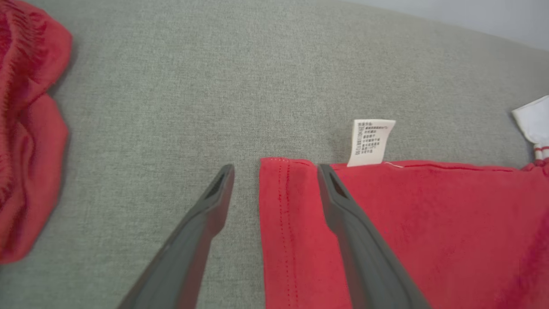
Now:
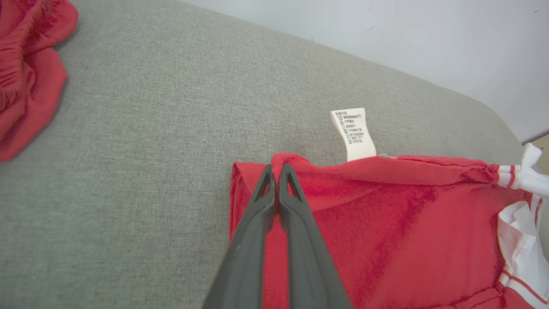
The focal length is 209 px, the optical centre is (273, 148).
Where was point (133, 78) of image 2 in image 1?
[143, 119]
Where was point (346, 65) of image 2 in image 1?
[418, 42]
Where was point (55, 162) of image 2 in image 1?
[71, 252]
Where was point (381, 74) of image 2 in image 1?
[466, 48]
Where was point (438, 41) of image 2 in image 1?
out of view
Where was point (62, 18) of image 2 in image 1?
[53, 46]
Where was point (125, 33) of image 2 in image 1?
[129, 49]
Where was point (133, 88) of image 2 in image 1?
[145, 134]
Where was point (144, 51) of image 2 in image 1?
[153, 74]
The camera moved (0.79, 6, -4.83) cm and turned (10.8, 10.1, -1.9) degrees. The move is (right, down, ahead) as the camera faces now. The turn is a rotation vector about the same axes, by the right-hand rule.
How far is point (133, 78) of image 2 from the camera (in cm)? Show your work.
Match in image 1: (143, 119)
Lens distortion: small
Corrected for the turn = (143, 119) rotated by (-10.8, -10.1, 1.9) degrees = (87, 152)
Disparity in y = 152 - 78 = 74 px
Pixels from centre = 152 - 148 = 4 px
Depth = (focal length * move down - pixels from centre * move ahead) / disparity = (209 * 6 - 4 * (-4.83)) / 74 = (1254 - (-19.32)) / 74 = 1273.32 / 74 = 17.2 cm
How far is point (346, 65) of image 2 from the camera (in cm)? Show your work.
Match in image 1: (418, 42)
Lens distortion: small
Corrected for the turn = (418, 42) rotated by (-10.8, -10.1, 1.9) degrees = (364, 98)
Disparity in y = 98 - 65 = 33 px
Pixels from centre = 98 - 148 = -50 px
Depth = (focal length * move down - pixels from centre * move ahead) / disparity = (209 * 6 - (-50) * (-4.83)) / 33 = (1254 - 241.5) / 33 = 1012.5 / 33 = 30.7 cm
